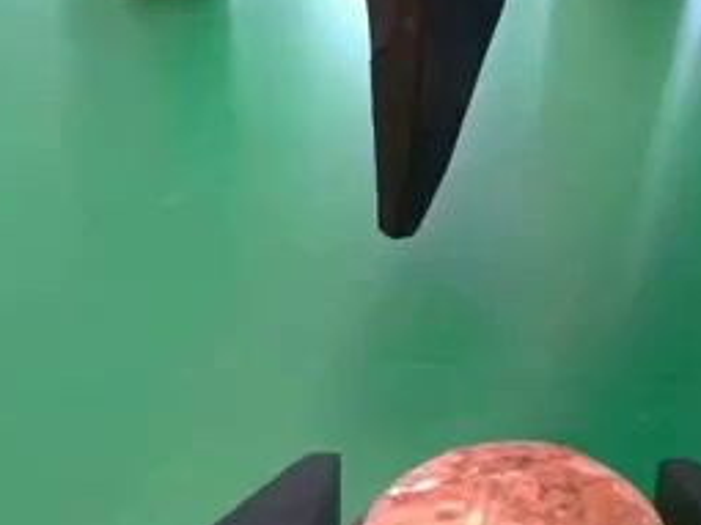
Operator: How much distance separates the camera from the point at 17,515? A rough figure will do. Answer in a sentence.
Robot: The distance between the lens and the point at 17,515 is 0.16 meters.
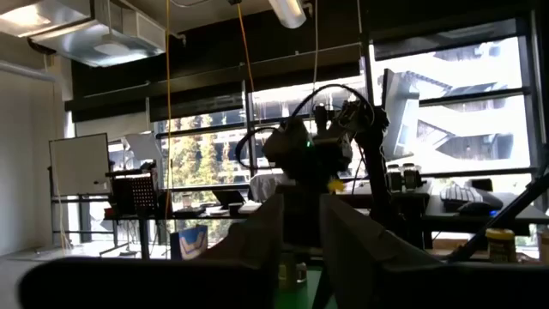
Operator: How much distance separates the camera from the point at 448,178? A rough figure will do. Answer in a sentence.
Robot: The distance between the lens and the point at 448,178 is 3.01 meters.
